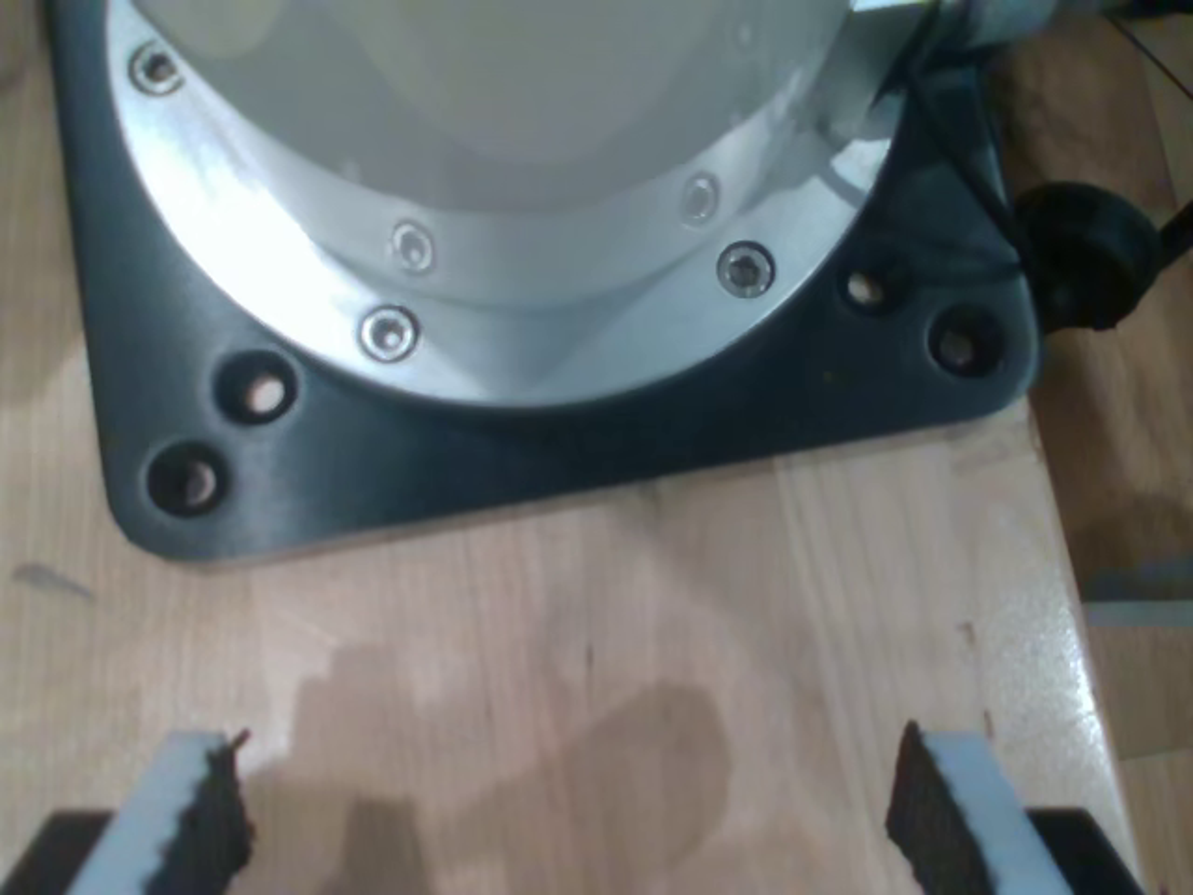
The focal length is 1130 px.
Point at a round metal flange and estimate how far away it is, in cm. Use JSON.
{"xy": [586, 330], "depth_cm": 15.1}
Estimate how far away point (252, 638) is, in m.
0.176
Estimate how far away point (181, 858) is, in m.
0.108
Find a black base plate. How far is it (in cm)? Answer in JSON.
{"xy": [358, 457], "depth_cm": 17.6}
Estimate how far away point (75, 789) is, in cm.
17.2
